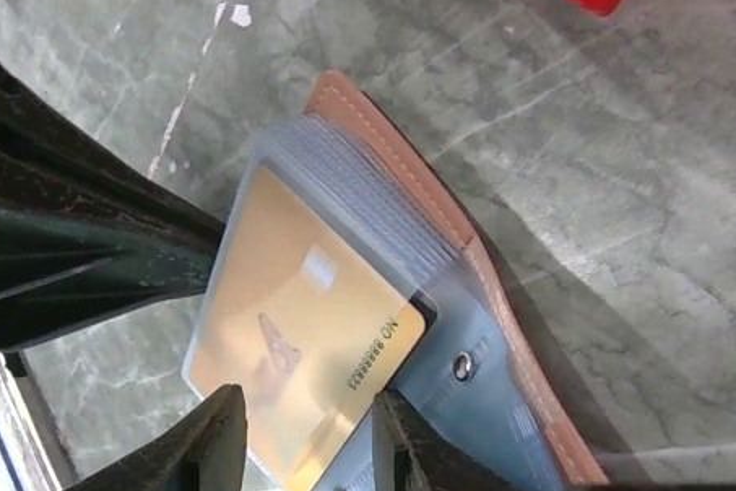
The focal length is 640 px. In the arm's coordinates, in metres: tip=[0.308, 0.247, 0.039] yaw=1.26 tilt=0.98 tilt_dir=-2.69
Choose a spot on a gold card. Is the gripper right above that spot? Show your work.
Gold card: at (304, 325)
Where the gripper would land: (341, 385)
Offset right in the image ≈ -0.011 m
Offset up in the image ≈ 0.013 m
Image right, in the arm's axes = (cos(yaw), sin(yaw)) = (cos(1.26), sin(1.26)) = (0.306, 0.952)
Image up, in the arm's axes = (-sin(yaw), cos(yaw)) = (-0.952, 0.306)
Move = offset right · image right + offset up · image up = -0.011 · (0.306, 0.952) + 0.013 · (-0.952, 0.306) = (-0.016, -0.006) m
Goal = tip + move = (0.308, 0.247) + (-0.016, -0.006) = (0.292, 0.241) m
Distance to move = √((-0.016)² + (-0.006)²) = 0.017 m
Lined up (within 0.02 m)? 0.017 < 0.02, so yes
